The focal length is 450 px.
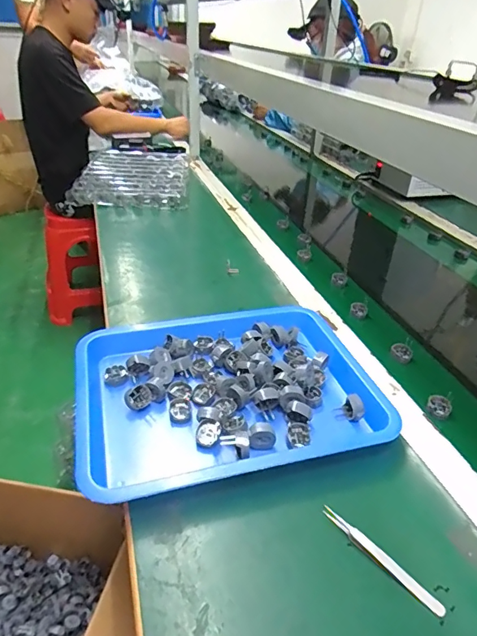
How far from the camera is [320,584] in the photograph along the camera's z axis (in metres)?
0.357

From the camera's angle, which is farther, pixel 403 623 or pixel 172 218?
pixel 172 218

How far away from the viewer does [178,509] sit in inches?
16.19

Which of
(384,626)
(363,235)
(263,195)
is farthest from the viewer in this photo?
(363,235)

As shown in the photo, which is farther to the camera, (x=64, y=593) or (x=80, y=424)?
(x=64, y=593)

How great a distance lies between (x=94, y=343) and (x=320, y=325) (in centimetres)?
29.9

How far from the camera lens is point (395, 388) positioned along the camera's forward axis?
0.562 m

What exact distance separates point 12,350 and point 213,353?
1574mm

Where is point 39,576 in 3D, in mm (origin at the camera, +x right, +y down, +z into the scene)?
(-392, 510, 886)

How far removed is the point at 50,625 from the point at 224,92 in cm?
261.6

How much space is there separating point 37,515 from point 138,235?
24.30 inches

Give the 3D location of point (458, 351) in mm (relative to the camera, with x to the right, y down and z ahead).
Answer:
(668, 102, 1368)

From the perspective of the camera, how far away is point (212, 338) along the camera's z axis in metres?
0.607

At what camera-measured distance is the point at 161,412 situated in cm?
50.9

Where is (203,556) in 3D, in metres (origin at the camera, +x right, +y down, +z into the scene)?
(-0.029, 0.199, 0.375)

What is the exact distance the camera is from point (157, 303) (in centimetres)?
72.3

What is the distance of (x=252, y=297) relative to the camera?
75.0cm

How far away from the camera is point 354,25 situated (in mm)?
1791

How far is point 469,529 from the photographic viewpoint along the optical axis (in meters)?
0.396

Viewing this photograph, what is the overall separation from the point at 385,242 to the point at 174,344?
3.068 feet

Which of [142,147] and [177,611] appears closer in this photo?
[177,611]

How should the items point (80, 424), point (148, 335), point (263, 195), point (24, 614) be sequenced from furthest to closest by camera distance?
point (263, 195) → point (24, 614) → point (148, 335) → point (80, 424)

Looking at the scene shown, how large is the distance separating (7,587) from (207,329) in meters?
0.665
